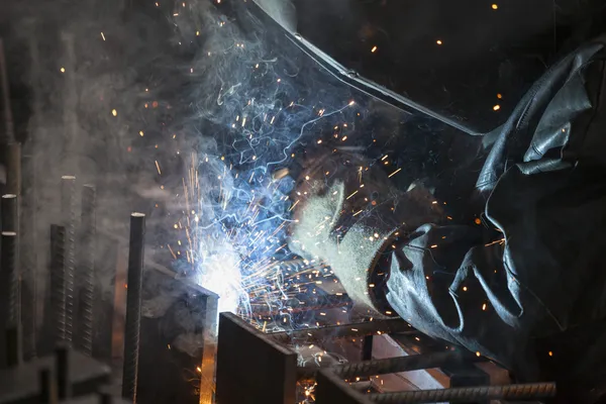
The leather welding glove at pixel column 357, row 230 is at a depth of 1.26 m.
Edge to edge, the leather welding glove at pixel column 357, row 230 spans 0.18 m.
